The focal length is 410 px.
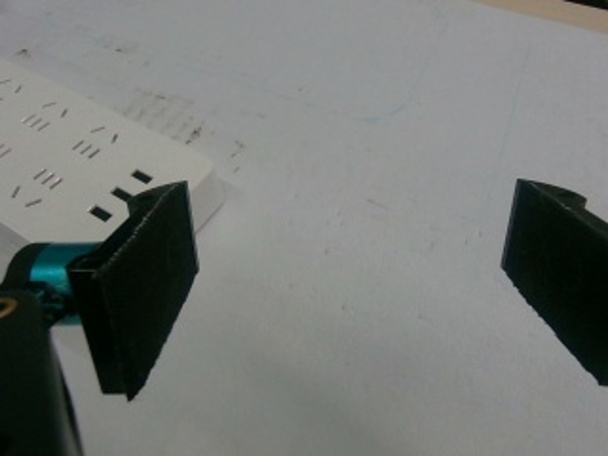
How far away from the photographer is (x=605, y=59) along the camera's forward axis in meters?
0.324

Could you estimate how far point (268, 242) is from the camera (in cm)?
22.8

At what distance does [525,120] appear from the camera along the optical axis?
11.14 inches

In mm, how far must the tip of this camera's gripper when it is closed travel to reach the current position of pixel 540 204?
48

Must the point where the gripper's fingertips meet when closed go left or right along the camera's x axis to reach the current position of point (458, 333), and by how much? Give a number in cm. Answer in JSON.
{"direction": "right", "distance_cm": 6.2}

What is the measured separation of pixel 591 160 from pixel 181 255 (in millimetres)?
273

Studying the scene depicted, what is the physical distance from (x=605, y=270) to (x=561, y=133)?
0.800ft

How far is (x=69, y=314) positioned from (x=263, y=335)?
127 millimetres

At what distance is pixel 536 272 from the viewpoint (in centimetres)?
9.5

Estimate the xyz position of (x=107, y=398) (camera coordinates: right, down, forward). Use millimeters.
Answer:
(-88, 76, 186)

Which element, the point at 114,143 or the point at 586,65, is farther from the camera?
the point at 586,65

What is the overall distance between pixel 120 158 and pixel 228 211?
0.064m

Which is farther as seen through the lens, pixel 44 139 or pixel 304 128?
pixel 304 128

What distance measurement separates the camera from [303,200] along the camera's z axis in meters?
0.245

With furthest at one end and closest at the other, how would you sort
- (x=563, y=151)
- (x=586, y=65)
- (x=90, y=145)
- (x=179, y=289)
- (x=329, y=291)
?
(x=586, y=65), (x=563, y=151), (x=90, y=145), (x=329, y=291), (x=179, y=289)

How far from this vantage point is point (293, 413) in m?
0.178

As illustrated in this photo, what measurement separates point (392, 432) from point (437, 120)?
0.665ft

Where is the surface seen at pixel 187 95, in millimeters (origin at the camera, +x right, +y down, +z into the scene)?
(-85, -96, 302)

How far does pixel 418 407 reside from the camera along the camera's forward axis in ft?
0.583

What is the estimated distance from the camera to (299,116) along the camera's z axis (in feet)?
0.942

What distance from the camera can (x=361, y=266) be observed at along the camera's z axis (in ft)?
0.716

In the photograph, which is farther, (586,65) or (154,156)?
(586,65)

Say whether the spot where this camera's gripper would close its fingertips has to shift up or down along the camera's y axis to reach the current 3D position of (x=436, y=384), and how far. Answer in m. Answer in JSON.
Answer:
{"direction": "down", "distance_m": 0.064}

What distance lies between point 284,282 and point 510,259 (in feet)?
0.417

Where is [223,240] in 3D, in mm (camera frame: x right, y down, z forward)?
(-44, 7, 230)

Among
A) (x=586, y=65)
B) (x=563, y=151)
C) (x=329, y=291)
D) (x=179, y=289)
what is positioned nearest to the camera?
(x=179, y=289)

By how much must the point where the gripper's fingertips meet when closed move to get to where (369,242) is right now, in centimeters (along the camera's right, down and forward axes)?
(2.4, 0.1, 11.5)
